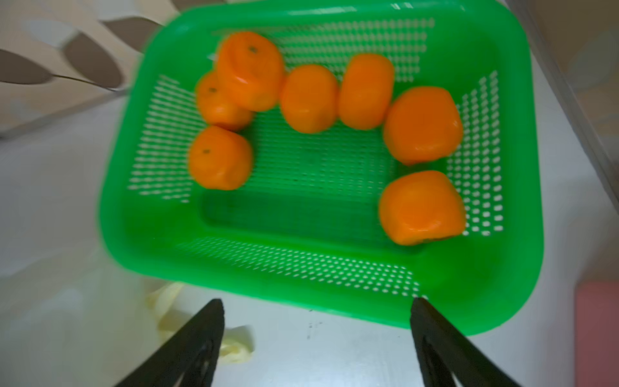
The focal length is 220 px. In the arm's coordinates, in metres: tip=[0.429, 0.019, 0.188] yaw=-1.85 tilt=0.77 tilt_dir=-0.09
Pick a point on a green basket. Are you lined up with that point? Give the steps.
Green basket: at (318, 261)
Going straight down, the gripper lands at: (332, 290)
Error right in the image ≈ -0.021 m
Error up in the image ≈ 0.019 m
Image right, in the arm's axes = (cos(yaw), sin(yaw)) = (cos(-1.85), sin(-1.85)) = (-0.276, -0.961)
Image up, in the arm's axes = (-sin(yaw), cos(yaw)) = (0.961, -0.276)
Move = error right * image right + error up * image up = -0.021 * (-0.276, -0.961) + 0.019 * (0.961, -0.276) = (0.024, 0.015) m
Goal = tip + move = (0.429, 0.019) + (0.024, 0.015) = (0.453, 0.034) m
Distance to move = sqrt(0.024^2 + 0.015^2) = 0.028 m
Lined up (within 0.02 m)? 0.028 >= 0.02, so no
